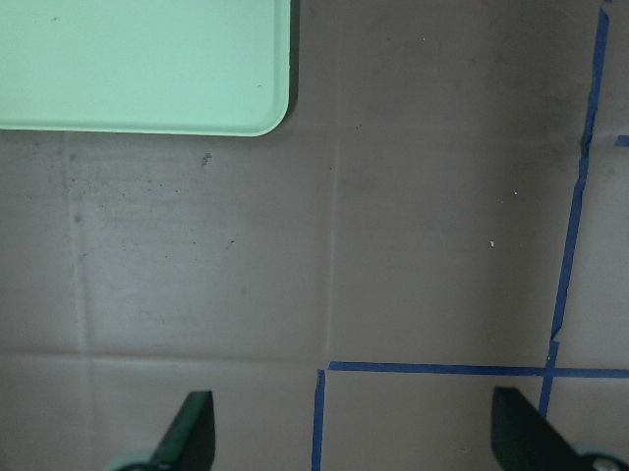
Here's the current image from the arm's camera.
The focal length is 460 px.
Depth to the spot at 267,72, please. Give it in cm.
40.8 centimetres

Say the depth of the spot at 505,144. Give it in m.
0.422 metres

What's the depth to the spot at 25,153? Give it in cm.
42.7 centimetres

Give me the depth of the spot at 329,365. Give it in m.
0.470 metres

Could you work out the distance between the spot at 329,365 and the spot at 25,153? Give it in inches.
14.1 inches

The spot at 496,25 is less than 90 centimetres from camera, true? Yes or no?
yes

